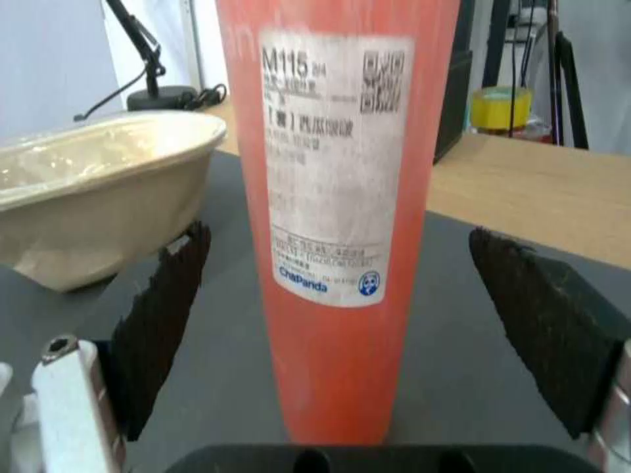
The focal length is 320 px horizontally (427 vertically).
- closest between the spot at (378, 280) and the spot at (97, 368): the spot at (97, 368)
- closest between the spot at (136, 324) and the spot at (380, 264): the spot at (136, 324)
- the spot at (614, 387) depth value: 2.7 in
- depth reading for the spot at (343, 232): 3.6 in
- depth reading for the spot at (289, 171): 3.4 in
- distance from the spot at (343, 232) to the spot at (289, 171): 0.8 in
